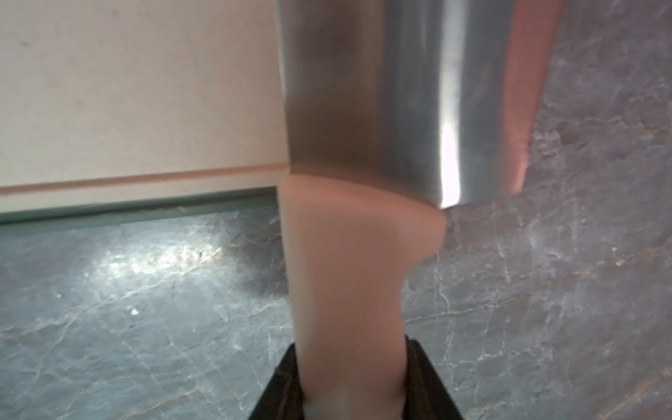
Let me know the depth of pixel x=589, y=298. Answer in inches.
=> 5.7 inches
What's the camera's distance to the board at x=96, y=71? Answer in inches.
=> 2.9 inches
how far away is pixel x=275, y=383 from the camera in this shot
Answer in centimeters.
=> 7.7 centimeters
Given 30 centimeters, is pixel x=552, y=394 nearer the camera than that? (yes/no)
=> yes
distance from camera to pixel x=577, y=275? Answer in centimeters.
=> 13.8 centimeters
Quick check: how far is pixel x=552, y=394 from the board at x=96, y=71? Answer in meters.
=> 0.251 meters
